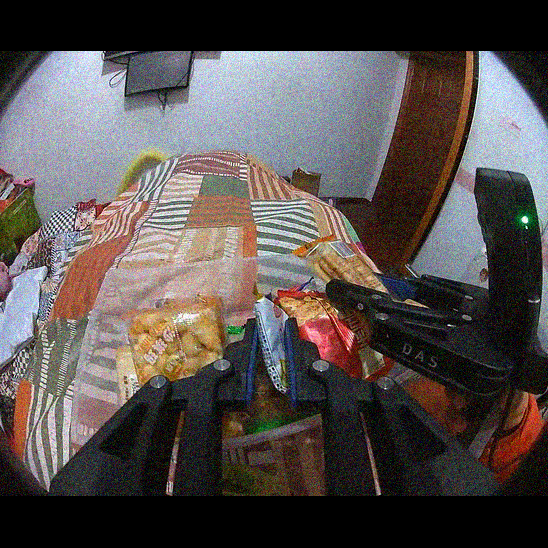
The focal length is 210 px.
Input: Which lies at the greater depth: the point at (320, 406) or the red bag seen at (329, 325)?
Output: red bag seen at (329, 325)
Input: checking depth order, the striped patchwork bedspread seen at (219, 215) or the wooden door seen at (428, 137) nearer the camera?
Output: striped patchwork bedspread
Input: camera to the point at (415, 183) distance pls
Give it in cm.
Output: 147.5
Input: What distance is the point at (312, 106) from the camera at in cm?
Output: 118.9
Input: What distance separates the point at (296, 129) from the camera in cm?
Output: 130.0
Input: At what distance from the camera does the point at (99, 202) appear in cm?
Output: 100.4
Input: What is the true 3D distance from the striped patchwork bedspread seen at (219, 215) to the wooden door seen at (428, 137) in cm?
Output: 198.2
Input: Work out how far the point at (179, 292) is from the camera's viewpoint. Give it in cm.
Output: 22.1
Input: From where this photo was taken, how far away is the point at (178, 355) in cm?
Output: 8.5
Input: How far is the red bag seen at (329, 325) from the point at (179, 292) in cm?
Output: 16.6
